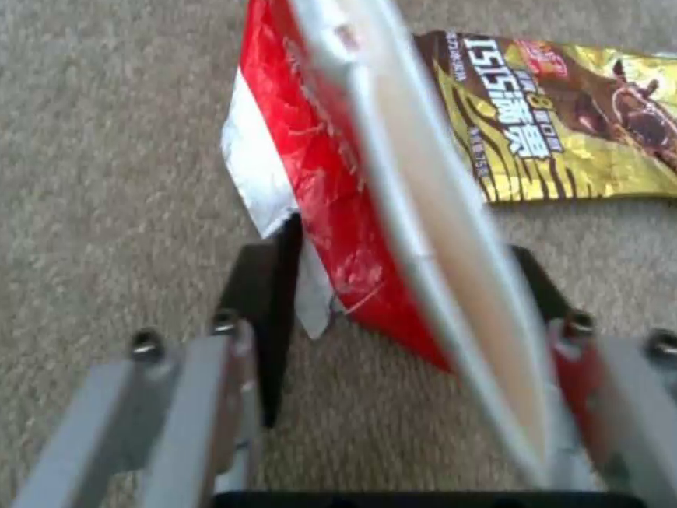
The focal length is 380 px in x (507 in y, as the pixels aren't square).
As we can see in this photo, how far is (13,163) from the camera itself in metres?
0.127

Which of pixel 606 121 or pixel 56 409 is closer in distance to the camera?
pixel 56 409

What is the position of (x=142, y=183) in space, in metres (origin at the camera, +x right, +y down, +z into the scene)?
(-0.069, -0.018, 0.133)

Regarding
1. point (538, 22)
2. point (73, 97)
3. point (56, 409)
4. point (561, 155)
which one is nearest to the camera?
point (56, 409)

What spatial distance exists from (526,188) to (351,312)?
3.61 inches

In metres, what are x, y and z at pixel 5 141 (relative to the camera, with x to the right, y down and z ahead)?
(-0.112, -0.028, 0.129)

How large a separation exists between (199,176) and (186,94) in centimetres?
2.9

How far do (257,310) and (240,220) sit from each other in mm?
49

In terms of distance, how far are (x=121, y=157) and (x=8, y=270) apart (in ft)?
0.137

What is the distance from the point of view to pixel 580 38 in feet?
0.690

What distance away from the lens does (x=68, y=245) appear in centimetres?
12.2

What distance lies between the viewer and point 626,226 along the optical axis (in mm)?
169

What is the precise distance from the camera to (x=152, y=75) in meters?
0.148

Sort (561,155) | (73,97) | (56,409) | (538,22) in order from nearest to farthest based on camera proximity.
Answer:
(56,409)
(73,97)
(561,155)
(538,22)

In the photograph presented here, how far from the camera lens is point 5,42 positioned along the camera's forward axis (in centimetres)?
14.0

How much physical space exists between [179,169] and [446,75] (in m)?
0.122

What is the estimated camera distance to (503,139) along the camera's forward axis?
169 mm

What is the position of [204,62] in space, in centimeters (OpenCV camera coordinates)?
(-5.4, -5.8, 15.4)

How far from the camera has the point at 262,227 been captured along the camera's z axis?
132mm

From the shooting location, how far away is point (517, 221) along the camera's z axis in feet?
0.527

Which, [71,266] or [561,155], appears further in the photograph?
[561,155]

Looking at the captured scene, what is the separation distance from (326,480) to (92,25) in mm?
156
